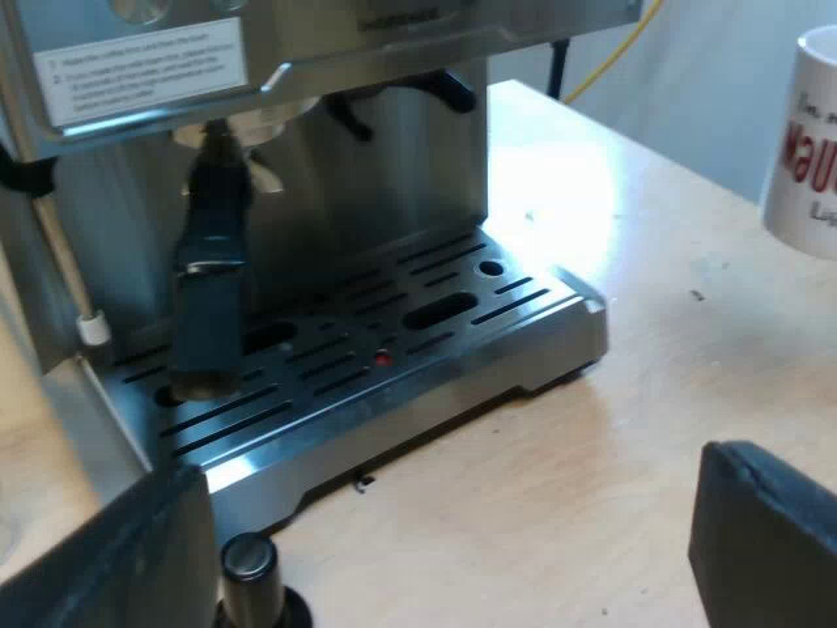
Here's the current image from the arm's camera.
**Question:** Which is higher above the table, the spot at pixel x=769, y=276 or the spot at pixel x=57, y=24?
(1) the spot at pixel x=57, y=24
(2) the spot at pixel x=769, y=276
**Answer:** (1)

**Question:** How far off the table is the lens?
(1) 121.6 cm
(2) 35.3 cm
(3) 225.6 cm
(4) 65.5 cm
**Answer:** (2)

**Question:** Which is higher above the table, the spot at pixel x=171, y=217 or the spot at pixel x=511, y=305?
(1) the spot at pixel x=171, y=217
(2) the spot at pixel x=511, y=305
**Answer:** (1)

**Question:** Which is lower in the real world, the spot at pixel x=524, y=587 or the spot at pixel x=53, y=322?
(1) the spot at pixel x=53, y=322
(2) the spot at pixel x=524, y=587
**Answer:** (2)

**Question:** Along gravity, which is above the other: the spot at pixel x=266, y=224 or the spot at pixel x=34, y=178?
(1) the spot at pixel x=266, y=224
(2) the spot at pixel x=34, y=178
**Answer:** (2)

